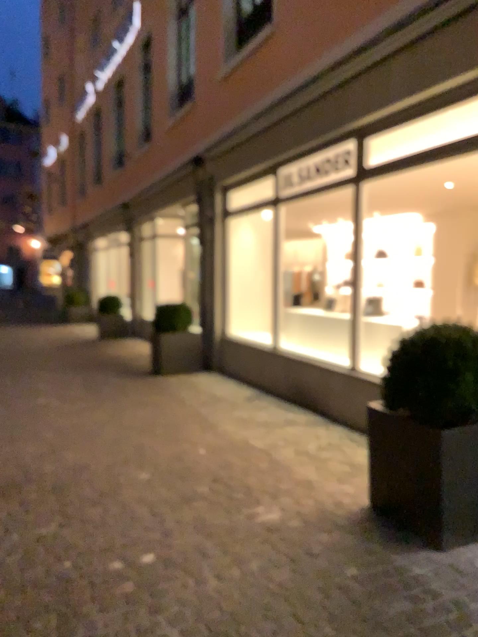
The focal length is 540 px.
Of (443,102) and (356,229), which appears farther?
(356,229)

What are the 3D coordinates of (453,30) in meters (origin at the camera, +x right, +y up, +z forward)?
(1.35, 1.77, 3.41)

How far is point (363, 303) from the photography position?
15.6 feet

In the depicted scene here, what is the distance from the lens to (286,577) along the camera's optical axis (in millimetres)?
2348

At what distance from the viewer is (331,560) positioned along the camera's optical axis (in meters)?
2.48

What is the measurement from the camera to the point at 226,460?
3.90 metres

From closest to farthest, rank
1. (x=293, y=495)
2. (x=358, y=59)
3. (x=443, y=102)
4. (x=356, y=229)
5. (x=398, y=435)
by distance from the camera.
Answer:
1. (x=398, y=435)
2. (x=293, y=495)
3. (x=443, y=102)
4. (x=358, y=59)
5. (x=356, y=229)

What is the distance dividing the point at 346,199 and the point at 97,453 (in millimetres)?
2975

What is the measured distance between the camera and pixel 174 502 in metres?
3.20

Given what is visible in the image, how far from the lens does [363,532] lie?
273 cm

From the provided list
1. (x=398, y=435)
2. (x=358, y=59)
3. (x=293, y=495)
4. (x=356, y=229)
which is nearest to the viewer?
(x=398, y=435)

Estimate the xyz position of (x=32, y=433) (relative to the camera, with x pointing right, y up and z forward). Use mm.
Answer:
(-1811, -1070, 4773)

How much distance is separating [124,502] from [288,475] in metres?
1.07

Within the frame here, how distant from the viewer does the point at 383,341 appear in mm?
4750

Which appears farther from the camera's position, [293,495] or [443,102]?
[443,102]

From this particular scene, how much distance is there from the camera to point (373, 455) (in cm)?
283

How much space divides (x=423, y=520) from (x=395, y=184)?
2.69 metres

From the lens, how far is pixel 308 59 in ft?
16.0

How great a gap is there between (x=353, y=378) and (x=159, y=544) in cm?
244

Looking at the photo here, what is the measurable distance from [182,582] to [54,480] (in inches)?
64.7

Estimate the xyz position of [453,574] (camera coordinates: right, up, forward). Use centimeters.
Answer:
(93, -114, 235)

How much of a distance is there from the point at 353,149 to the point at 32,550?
3.78 meters
